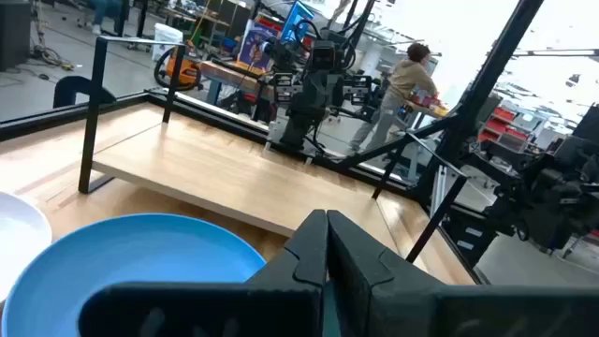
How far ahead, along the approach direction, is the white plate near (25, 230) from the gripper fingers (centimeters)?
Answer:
14.7 cm
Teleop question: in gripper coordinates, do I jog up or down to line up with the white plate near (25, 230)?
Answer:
Down
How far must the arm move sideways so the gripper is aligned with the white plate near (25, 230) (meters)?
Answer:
Left 0.269 m
